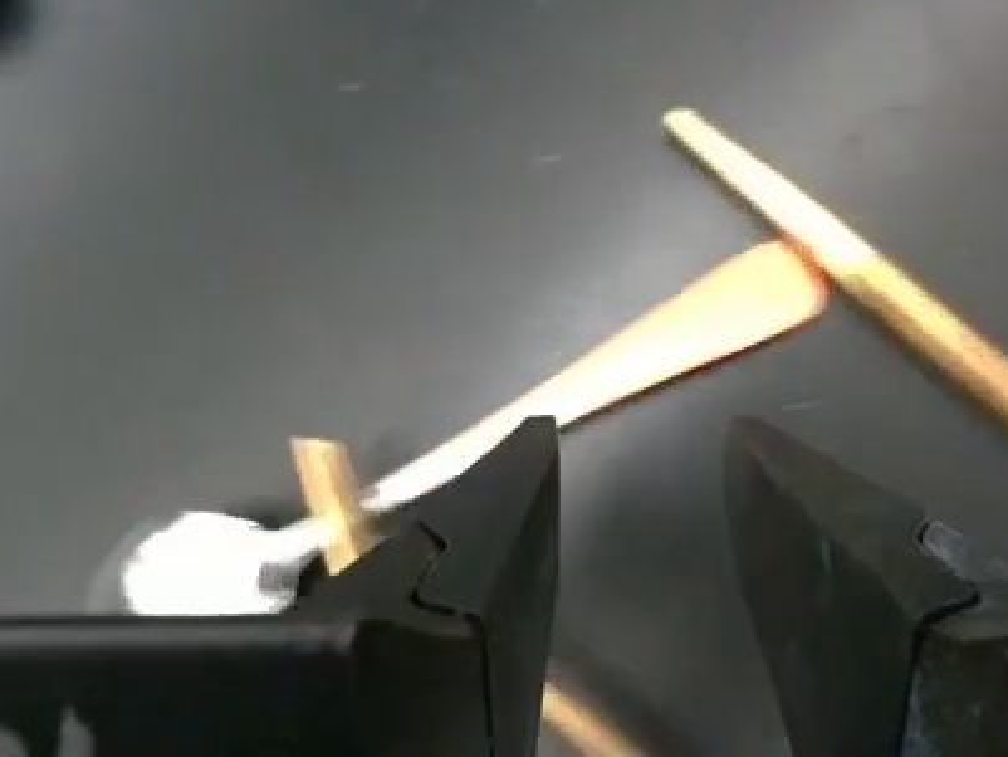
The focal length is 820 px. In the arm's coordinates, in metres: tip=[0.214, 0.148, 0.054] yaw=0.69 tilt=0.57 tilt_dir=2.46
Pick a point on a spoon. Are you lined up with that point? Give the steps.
Spoon: pixel (622, 365)
Spot straight below the gripper: (654, 463)
Gap right in the image ≈ -0.005 m
Gap up in the image ≈ 0.017 m
Image right, in the arm's axes = (cos(yaw), sin(yaw)) = (cos(0.69), sin(0.69)) = (0.771, 0.637)
Image up, in the arm's axes = (-sin(yaw), cos(yaw)) = (-0.637, 0.771)
Move = gap right × image right + gap up × image up = -0.005 × (0.771, 0.637) + 0.017 × (-0.637, 0.771) = (-0.015, 0.010) m
New position = tip + move = (0.214, 0.148) + (-0.015, 0.010) = (0.199, 0.158) m
Distance to move = √((-0.015)² + 0.010²) = 0.018 m
Lined up (within 0.02 m)? 0.018 < 0.02, so yes
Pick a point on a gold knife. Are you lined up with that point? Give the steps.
Gold knife: pixel (938, 343)
Spot straight below the gripper: (654, 463)
Gap right in the image ≈ 0.052 m
Gap up in the image ≈ 0.021 m
Image right, in the arm's axes = (cos(yaw), sin(yaw)) = (cos(0.69), sin(0.69)) = (0.771, 0.637)
Image up, in the arm's axes = (-sin(yaw), cos(yaw)) = (-0.637, 0.771)
Move = gap right × image right + gap up × image up = 0.052 × (0.771, 0.637) + 0.021 × (-0.637, 0.771) = (0.027, 0.049) m
New position = tip + move = (0.214, 0.148) + (0.027, 0.049) = (0.241, 0.197) m
Distance to move = √(0.027² + 0.049²) = 0.056 m
Lined up (within 0.02 m)? 0.056 ≥ 0.02, so no
